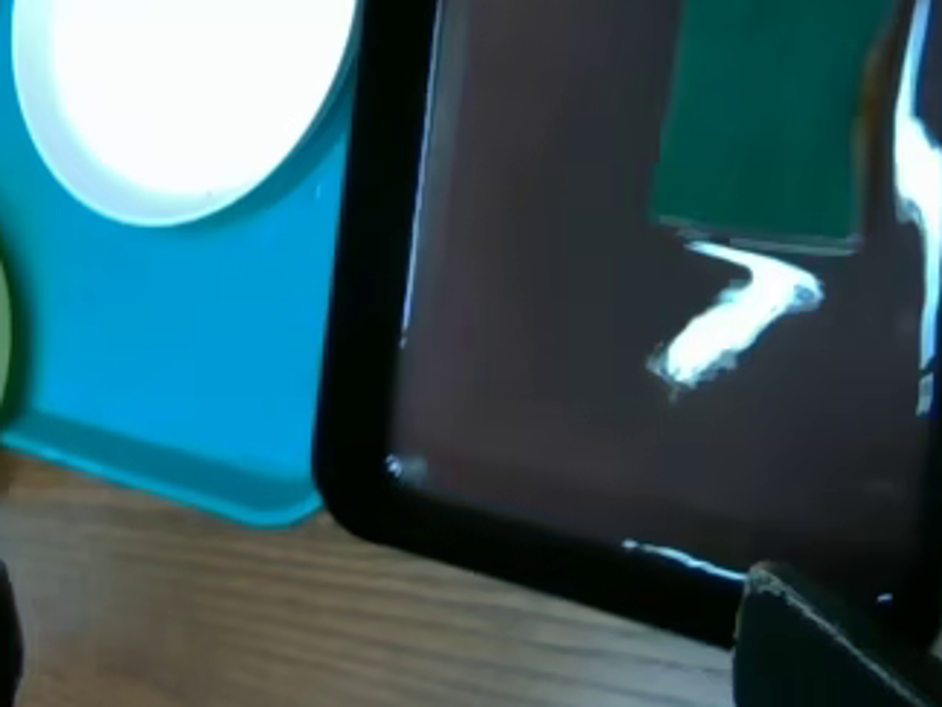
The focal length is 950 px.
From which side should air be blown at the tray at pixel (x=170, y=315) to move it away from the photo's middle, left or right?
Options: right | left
right
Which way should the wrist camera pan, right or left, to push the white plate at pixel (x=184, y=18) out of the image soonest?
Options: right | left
right
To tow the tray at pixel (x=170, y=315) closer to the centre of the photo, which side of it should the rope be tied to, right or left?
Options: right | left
right
